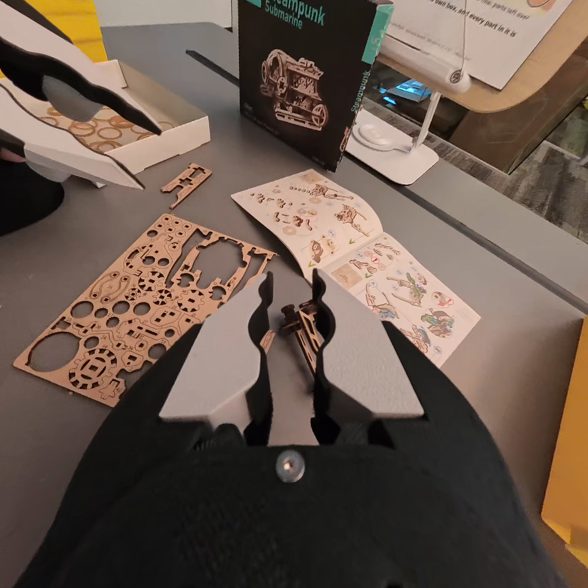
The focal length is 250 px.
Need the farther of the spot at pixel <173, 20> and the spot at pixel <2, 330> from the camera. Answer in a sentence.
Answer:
For the spot at pixel <173, 20> versus the spot at pixel <2, 330>, the deeper object is the spot at pixel <173, 20>.
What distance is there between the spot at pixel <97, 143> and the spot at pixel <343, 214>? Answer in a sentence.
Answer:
The 3D distance between the spot at pixel <97, 143> and the spot at pixel <343, 214> comes to 323 mm.
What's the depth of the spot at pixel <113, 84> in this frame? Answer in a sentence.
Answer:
Seen from the camera, the spot at pixel <113, 84> lies at a depth of 185 mm.
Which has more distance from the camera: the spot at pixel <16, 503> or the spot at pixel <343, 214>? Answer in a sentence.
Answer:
When the spot at pixel <343, 214> and the spot at pixel <16, 503> are compared by camera distance, the farther is the spot at pixel <343, 214>.
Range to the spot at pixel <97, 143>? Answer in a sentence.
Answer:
From where the picture was taken, the spot at pixel <97, 143> is about 312 mm away.
